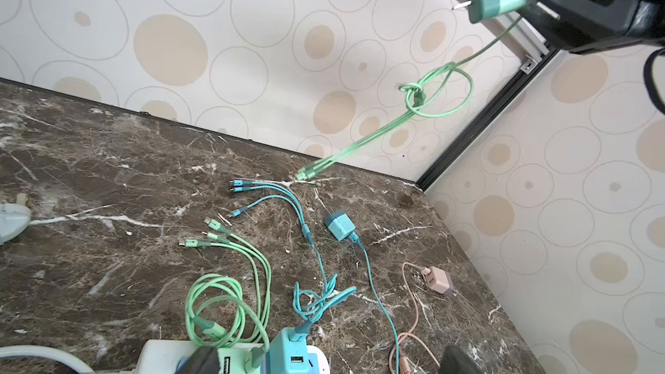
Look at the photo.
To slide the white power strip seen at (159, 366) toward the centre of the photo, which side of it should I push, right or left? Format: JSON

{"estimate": "left"}

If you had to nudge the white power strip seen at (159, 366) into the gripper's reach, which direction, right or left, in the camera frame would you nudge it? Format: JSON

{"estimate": "right"}

